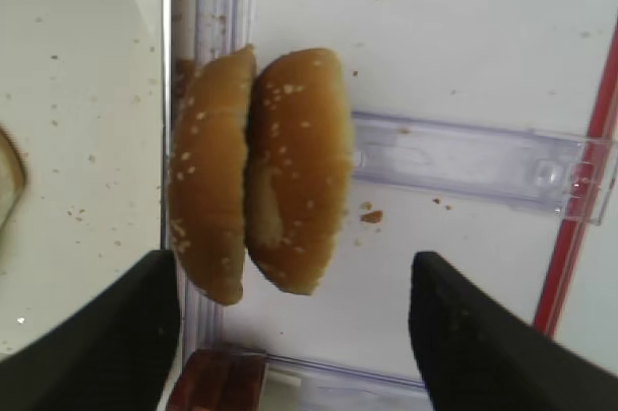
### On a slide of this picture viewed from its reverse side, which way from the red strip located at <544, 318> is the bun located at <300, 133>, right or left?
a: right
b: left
a

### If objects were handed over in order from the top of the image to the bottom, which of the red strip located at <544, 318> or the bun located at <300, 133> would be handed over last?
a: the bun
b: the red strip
b

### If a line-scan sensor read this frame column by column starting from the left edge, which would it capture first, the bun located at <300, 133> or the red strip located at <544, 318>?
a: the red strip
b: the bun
b

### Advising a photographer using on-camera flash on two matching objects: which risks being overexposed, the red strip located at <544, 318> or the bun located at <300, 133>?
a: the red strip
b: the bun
b

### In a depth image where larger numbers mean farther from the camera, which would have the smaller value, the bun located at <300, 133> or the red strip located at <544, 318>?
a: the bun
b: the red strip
a

